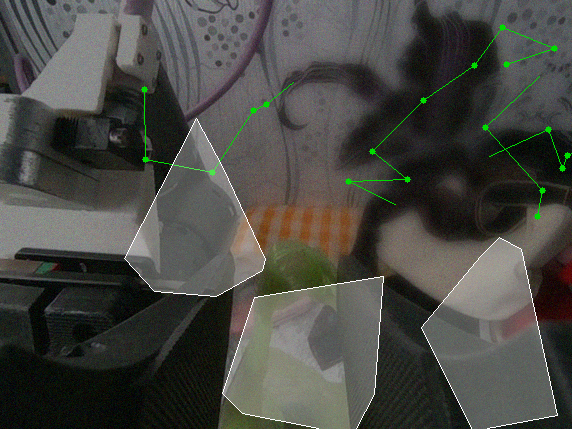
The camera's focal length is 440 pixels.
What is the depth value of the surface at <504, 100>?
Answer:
~714 millimetres
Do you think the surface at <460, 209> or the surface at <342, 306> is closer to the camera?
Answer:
The surface at <342, 306>
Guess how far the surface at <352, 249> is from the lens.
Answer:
~786 millimetres
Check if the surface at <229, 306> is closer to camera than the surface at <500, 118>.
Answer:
Yes
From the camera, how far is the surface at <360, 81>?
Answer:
~712 millimetres
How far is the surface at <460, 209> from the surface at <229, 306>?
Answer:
~661 millimetres
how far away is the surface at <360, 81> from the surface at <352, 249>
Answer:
~287 millimetres
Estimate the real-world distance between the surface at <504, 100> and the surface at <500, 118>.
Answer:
~35 millimetres
